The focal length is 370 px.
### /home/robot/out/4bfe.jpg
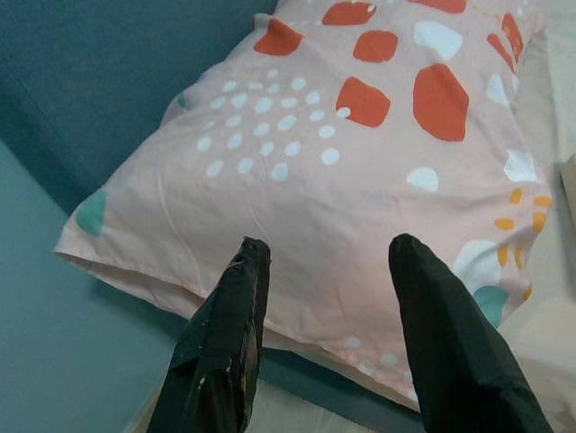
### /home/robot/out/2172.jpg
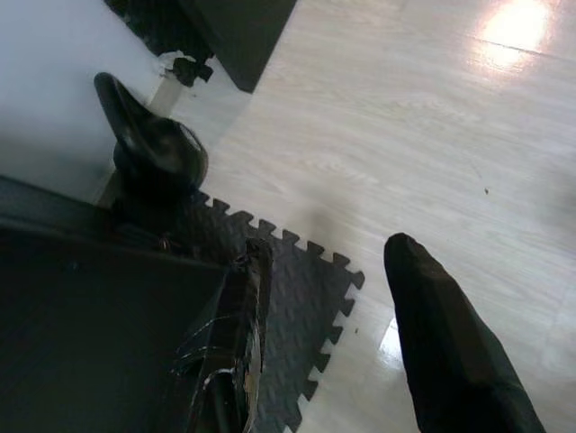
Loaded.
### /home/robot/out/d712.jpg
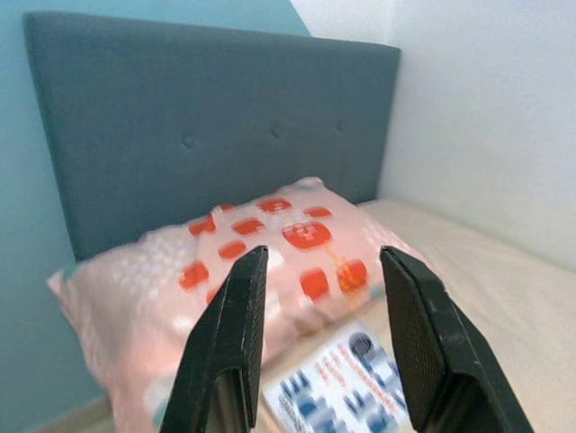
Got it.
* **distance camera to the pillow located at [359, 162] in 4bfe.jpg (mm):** 259
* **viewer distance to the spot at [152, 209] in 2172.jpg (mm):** 846
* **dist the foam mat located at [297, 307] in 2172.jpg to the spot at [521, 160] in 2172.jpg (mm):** 477
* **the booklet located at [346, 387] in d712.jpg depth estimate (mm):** 512
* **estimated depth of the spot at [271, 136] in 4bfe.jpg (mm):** 279
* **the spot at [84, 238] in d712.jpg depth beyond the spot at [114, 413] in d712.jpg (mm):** 160
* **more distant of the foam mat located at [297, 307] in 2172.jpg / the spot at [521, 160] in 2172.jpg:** foam mat located at [297, 307] in 2172.jpg
